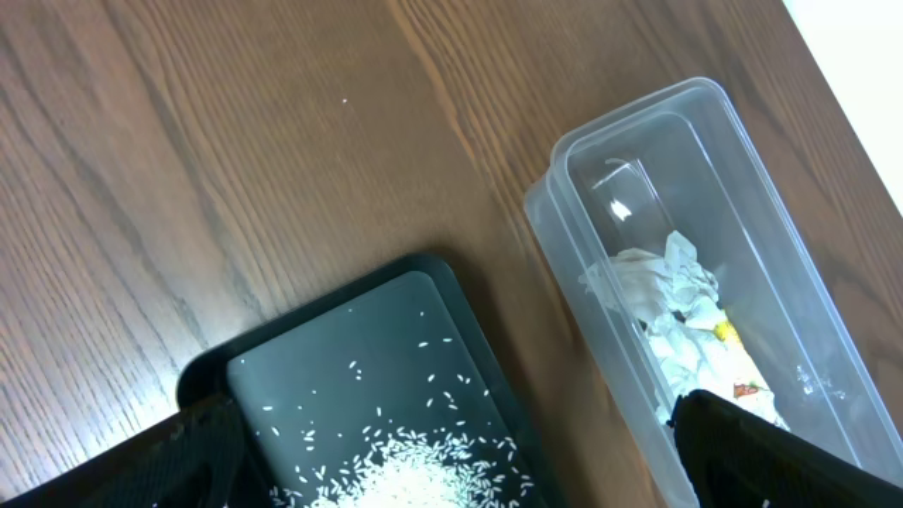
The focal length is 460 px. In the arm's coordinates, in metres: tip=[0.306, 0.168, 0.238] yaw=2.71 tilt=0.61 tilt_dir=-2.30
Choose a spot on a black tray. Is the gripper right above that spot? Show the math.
Black tray: pixel (284, 369)
Where the gripper would land: (386, 341)
Offset right in the picture ≈ -0.070 m
Offset up in the picture ≈ -0.019 m
Picture right, in the arm's axes = (cos(yaw), sin(yaw)) = (cos(2.71), sin(2.71)) = (-0.908, 0.418)
Picture up, in the arm's axes = (-sin(yaw), cos(yaw)) = (-0.418, -0.908)
Move = offset right * picture right + offset up * picture up = -0.070 * (-0.908, 0.418) + (-0.019) * (-0.418, -0.908) = (0.072, -0.012) m
Target = tip + move = (0.306, 0.168) + (0.072, -0.012) = (0.378, 0.156) m
Length of the move = sqrt(0.072^2 + (-0.012)^2) = 0.073 m
Lined up (within 0.02 m)? 0.073 >= 0.02, so no
